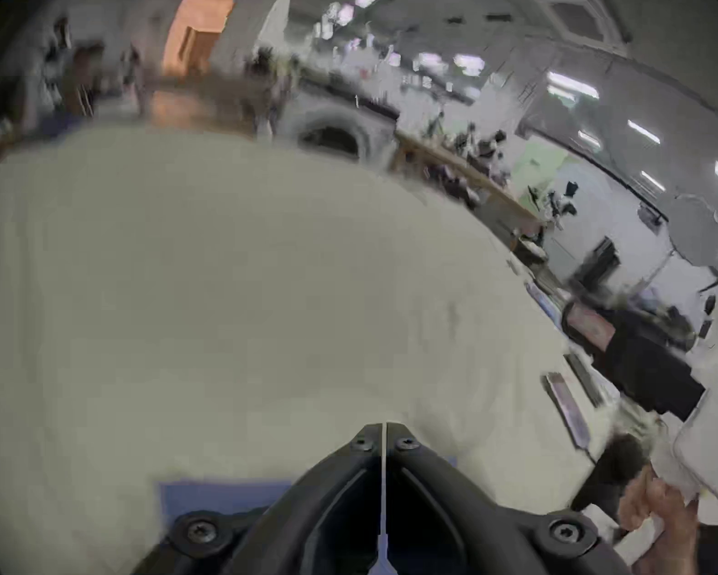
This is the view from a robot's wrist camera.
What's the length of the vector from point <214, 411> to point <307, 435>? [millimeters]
79 mm
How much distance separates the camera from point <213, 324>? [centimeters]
23.0 cm
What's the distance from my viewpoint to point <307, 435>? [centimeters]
18.9 cm
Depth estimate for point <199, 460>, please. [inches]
5.5 in
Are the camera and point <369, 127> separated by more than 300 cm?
nope
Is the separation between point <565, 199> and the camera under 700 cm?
yep
